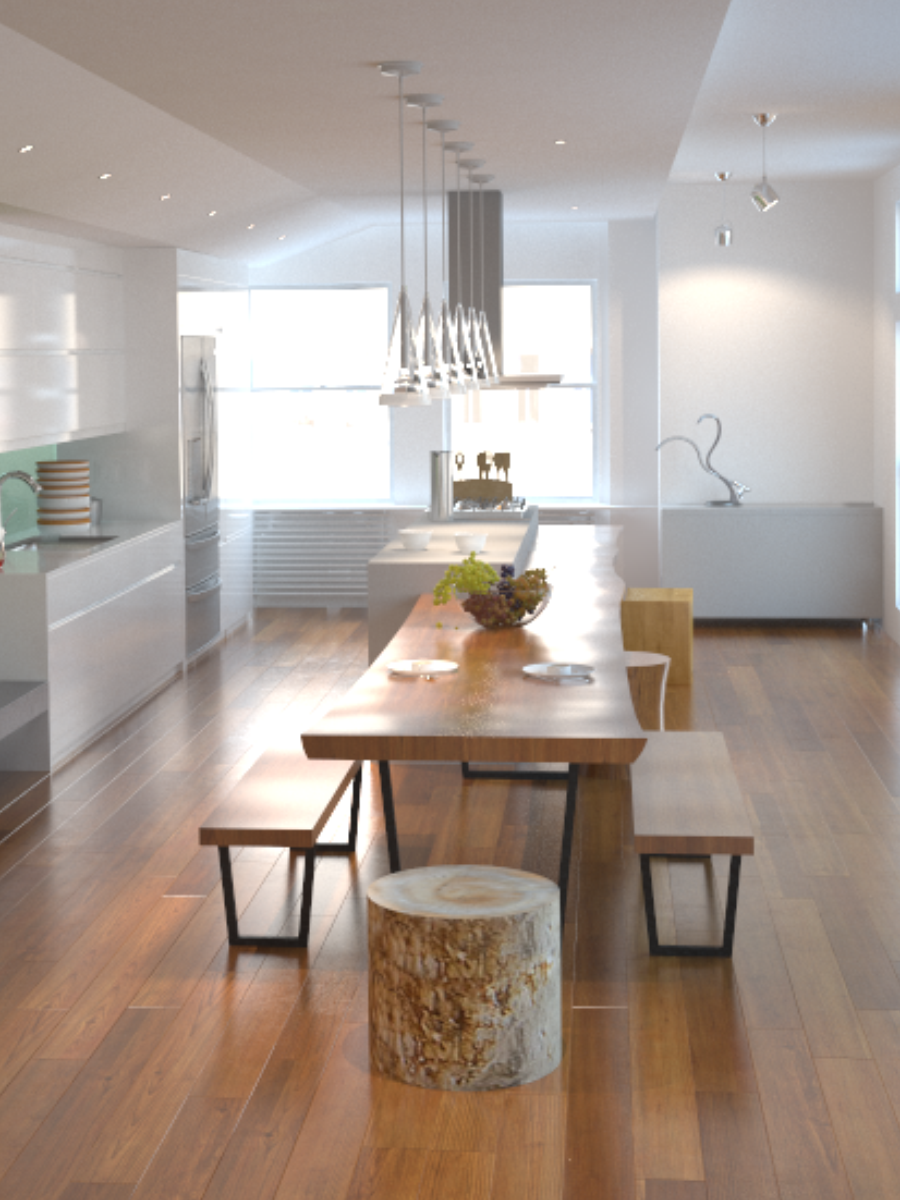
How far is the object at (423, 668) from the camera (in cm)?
598.1
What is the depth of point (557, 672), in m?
5.88
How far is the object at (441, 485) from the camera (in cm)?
981.6
